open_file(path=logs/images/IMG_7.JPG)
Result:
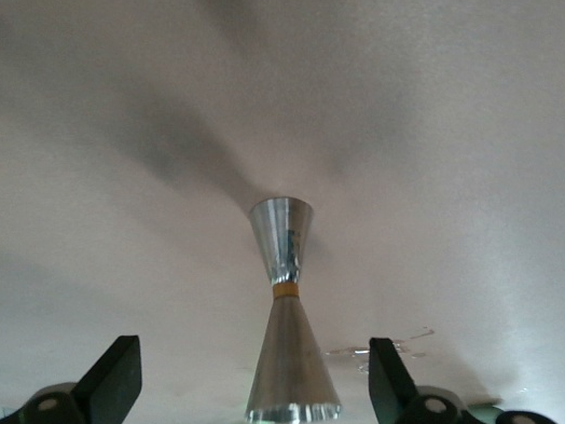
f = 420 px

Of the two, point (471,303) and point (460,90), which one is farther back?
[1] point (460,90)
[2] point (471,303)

2

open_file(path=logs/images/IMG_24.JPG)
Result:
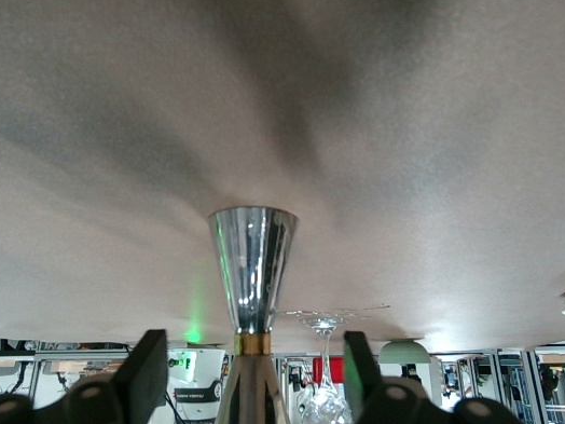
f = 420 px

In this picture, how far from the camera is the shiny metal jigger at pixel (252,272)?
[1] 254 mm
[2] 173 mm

2

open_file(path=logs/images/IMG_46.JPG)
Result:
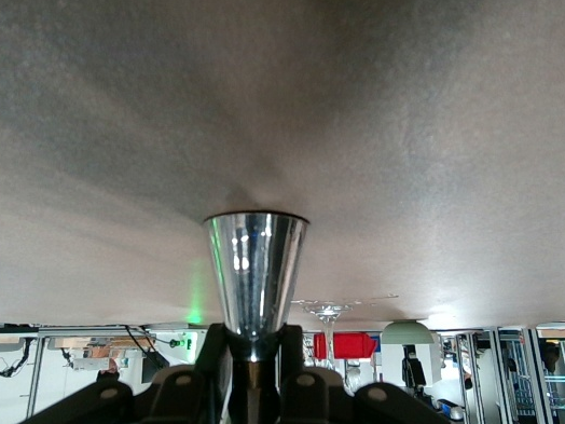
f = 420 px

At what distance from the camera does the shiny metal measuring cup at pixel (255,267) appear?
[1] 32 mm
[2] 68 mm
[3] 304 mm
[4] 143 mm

4

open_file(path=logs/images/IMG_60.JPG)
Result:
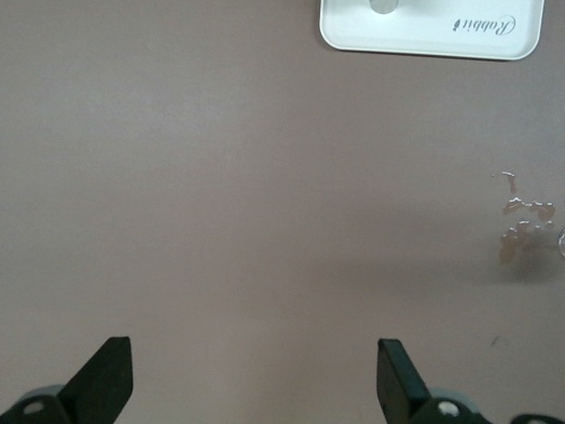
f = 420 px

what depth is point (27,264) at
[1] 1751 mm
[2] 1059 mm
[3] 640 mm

3

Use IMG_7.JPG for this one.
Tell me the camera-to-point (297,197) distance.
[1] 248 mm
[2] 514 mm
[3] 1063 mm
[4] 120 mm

1

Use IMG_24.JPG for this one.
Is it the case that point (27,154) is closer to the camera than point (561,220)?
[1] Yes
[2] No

1

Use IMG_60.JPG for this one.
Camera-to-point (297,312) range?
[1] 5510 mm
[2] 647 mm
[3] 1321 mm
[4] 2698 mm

2

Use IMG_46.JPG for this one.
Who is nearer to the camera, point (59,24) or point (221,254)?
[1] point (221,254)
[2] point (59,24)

2

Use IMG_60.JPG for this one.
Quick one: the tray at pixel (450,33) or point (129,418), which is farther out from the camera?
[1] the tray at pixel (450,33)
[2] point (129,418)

2

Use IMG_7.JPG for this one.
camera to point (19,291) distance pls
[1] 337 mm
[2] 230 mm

1

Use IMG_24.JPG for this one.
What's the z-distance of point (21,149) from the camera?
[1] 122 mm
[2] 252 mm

1

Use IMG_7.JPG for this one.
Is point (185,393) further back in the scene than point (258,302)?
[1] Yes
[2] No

1

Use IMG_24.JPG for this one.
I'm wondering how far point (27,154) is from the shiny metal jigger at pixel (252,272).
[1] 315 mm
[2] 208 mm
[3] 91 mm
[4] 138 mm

3

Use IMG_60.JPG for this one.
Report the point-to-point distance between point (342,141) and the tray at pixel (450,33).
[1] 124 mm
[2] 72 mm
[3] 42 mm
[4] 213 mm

4

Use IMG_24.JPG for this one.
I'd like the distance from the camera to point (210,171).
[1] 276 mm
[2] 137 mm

2

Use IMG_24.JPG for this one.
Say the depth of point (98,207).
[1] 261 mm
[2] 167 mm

2

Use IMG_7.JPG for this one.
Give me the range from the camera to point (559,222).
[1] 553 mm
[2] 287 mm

2

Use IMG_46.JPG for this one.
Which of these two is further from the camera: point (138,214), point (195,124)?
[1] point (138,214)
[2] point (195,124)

1

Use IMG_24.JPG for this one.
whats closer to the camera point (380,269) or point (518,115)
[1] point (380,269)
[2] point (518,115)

2

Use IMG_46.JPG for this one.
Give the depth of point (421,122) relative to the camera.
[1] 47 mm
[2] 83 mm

2

